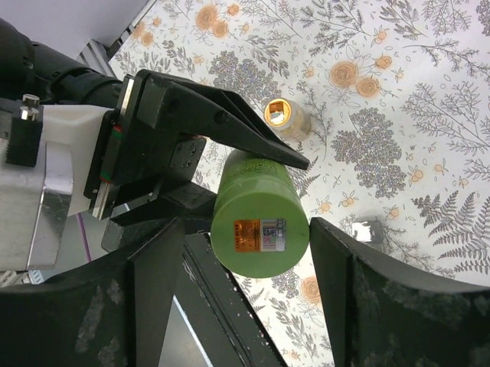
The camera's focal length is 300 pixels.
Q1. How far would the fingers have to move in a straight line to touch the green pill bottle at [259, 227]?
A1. 0.8 cm.

